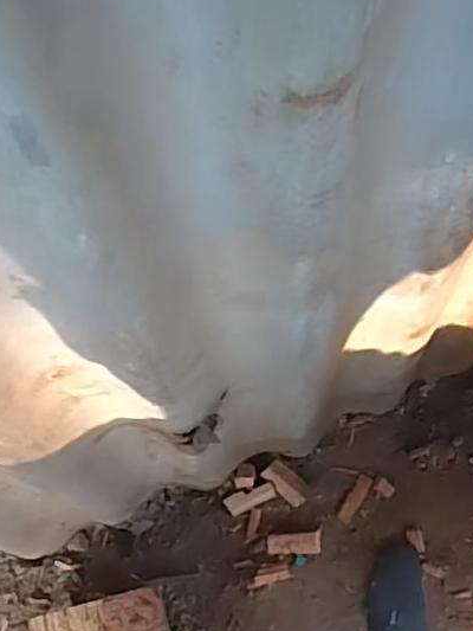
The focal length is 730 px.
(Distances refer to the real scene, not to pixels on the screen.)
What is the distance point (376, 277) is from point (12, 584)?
39.7 cm

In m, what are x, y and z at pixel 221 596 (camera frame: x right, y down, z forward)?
(-0.012, 0.223, 0.556)

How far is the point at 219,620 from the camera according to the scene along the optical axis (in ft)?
1.801

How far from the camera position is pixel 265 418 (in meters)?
0.476

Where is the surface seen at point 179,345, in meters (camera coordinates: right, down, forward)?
(-0.024, 0.013, 0.311)

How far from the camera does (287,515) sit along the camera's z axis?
1.897 ft

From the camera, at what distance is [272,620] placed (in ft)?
1.789

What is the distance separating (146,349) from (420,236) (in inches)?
5.50

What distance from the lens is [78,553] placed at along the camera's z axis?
581mm

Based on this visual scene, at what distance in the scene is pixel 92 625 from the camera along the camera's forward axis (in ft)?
1.618

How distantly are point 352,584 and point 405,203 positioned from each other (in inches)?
13.83

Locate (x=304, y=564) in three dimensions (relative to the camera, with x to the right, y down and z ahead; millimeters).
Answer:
(54, 198, 559)

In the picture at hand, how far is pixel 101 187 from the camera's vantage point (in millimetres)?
200

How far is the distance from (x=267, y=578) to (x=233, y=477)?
86 mm

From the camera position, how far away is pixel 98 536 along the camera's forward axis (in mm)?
583

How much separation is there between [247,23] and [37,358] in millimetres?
162

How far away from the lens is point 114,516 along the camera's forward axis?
1.740 feet

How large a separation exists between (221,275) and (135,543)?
354 mm
